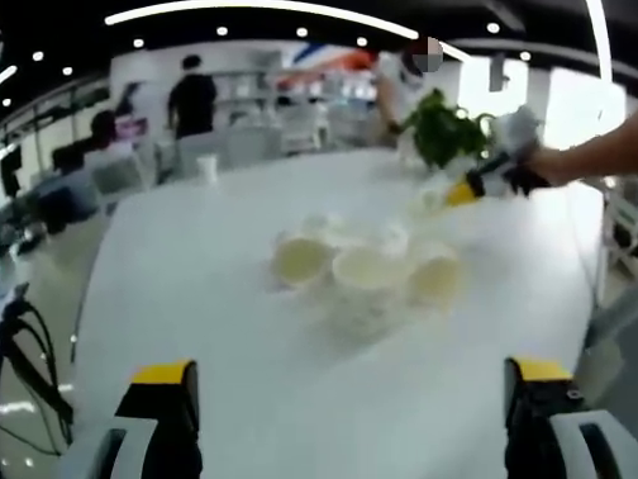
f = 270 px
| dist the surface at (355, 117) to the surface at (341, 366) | 127.4 in |
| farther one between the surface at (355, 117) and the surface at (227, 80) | the surface at (227, 80) |
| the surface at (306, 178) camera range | 34.9 in |
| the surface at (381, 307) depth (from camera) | 10.7 in |
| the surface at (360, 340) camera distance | 11.5 in |
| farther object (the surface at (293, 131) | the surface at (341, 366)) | the surface at (293, 131) |
